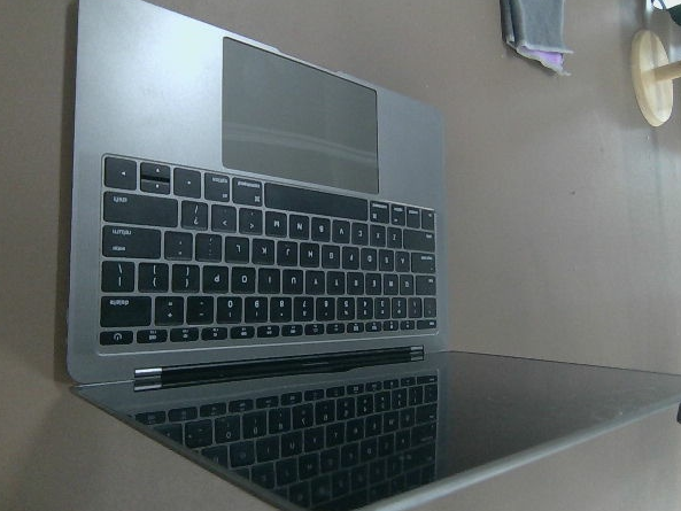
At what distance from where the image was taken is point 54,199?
0.896 feet

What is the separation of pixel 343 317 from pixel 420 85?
0.229 metres

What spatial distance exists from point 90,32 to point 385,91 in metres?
0.228

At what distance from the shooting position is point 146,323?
0.293 m

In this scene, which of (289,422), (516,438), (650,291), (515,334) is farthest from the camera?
(650,291)

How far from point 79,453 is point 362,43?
35.3cm

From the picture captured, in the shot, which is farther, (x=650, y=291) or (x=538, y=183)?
(x=650, y=291)

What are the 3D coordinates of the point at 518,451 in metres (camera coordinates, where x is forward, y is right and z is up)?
(0.161, 0.054, -0.060)

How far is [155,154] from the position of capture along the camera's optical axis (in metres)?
0.305

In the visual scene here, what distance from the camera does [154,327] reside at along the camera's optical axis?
0.296 metres

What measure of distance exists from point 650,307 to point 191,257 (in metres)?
0.738

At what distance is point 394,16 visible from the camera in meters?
0.464

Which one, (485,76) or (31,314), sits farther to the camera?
(485,76)

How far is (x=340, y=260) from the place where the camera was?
389 mm

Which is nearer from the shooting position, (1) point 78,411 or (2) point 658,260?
(1) point 78,411

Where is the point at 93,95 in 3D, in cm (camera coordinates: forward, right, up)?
(28.6, -13.2, 8.5)

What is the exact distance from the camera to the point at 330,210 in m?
0.386

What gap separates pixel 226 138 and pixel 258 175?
0.031 m

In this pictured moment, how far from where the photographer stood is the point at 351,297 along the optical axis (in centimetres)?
39.3

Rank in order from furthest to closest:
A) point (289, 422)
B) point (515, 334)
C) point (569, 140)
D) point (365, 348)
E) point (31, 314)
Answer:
point (569, 140) → point (515, 334) → point (365, 348) → point (31, 314) → point (289, 422)

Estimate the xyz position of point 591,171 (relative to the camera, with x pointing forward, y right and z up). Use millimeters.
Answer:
(699, 327, 109)

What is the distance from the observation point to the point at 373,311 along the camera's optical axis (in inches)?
16.09

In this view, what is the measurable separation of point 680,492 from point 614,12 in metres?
0.738
